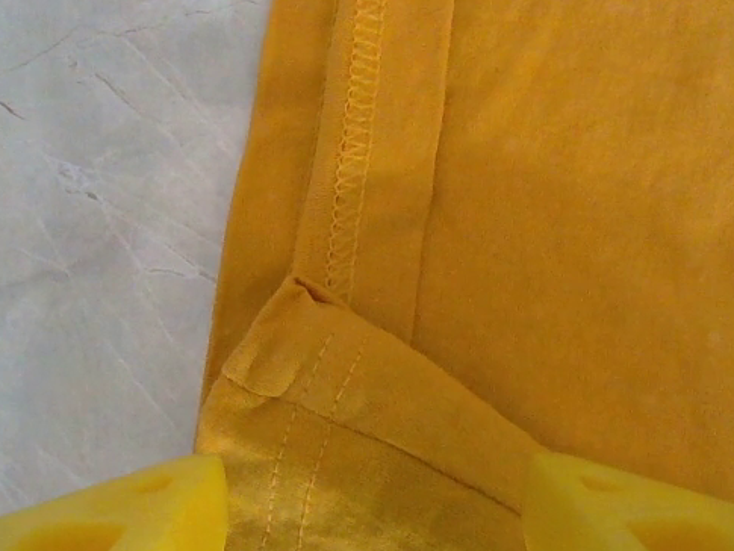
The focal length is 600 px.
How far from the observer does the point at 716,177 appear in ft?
0.43

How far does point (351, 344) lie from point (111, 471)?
65mm

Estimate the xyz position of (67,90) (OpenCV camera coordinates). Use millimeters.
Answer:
(-68, -42, 133)

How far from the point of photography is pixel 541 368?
0.429 feet

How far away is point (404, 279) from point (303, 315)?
0.089 ft

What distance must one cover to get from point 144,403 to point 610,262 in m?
0.11

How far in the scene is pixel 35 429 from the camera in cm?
13.1

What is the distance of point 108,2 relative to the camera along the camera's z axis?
5.24 inches

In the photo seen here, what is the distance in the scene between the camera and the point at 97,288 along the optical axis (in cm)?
13.2

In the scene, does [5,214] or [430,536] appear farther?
[5,214]

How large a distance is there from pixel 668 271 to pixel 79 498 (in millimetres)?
121

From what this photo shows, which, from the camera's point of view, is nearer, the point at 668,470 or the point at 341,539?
the point at 341,539

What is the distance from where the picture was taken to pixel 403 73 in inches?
4.93

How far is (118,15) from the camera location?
0.437 feet

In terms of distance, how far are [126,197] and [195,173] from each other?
0.02m

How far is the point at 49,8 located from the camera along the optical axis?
13.3 centimetres

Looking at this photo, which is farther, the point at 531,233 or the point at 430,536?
the point at 531,233

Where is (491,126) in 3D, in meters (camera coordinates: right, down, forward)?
(0.028, -0.033, 0.132)

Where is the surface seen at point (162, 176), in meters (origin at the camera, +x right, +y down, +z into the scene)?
(-0.046, -0.022, 0.133)

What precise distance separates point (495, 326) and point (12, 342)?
0.11 meters

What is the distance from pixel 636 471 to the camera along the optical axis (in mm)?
130
